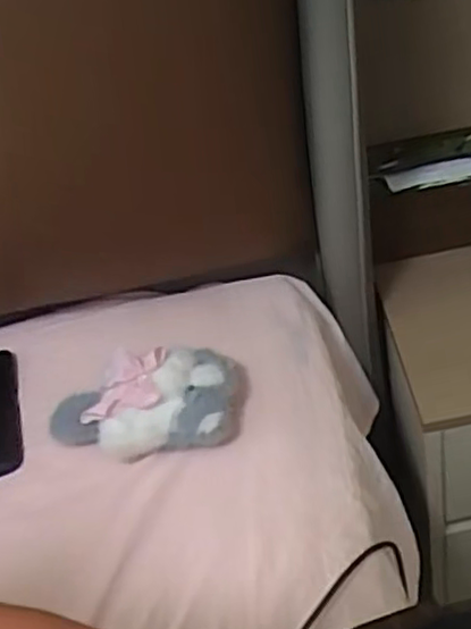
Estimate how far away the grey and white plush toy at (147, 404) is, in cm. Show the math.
Opposite edges: (50, 419), (245, 388)
True span ≈ 18.6 cm
Apparent span = sqrt((245 - 50)^2 + (419 - 388)^2) = 197 px
Focal length ≈ 730 px
Distance = focal length * true span / apparent span = 730 * 18.6 / 197 = 68.9 cm
